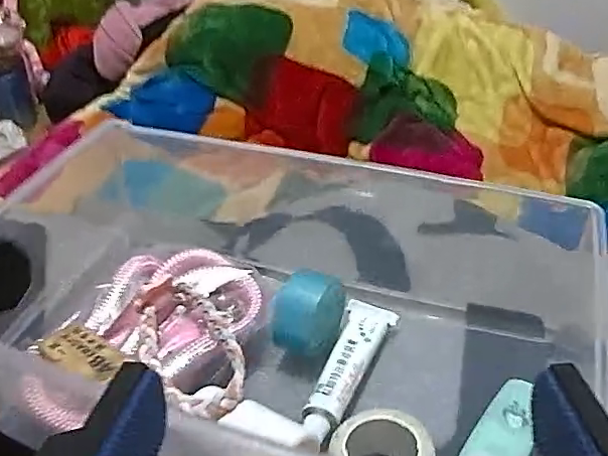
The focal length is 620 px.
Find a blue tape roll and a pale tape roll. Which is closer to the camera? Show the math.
Blue tape roll: pixel (308, 311), depth ~ 26.5 cm
Pale tape roll: pixel (393, 433), depth ~ 22.6 cm
Depths: 22.6 < 26.5
Closer to the camera: pale tape roll
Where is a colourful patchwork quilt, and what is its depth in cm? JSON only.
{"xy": [382, 69], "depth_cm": 78.0}
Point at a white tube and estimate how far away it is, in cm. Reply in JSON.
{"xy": [364, 329], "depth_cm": 27.5}
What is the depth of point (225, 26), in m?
0.74
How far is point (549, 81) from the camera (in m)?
0.78
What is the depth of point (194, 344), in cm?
24.8
